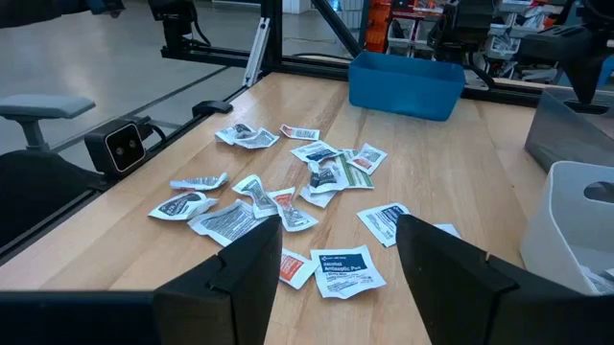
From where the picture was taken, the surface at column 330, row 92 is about 59.3 cm away.
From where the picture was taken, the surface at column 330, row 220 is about 29.7 cm away.
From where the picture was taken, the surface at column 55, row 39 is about 367.7 cm away.
